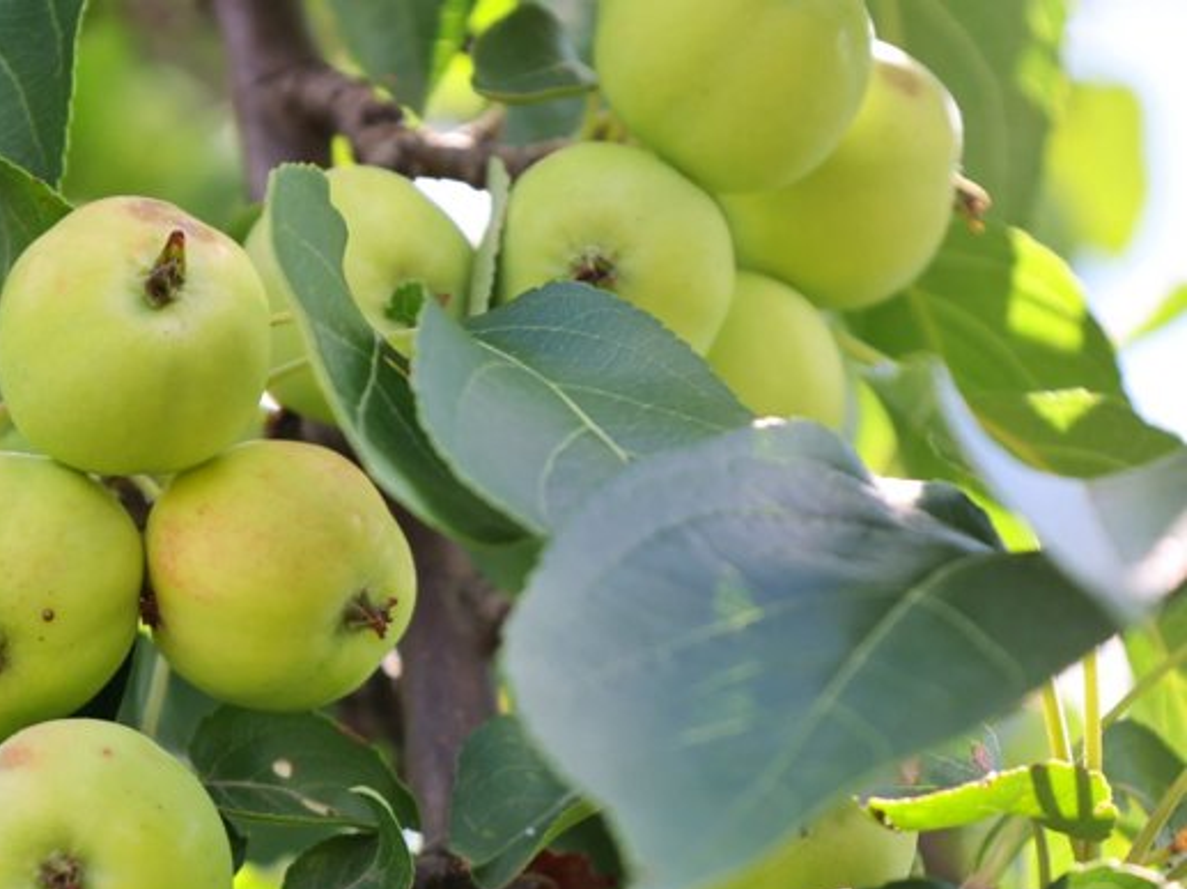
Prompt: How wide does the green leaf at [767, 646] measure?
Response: 4.9 centimetres.

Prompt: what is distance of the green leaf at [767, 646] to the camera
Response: 43.7 centimetres.

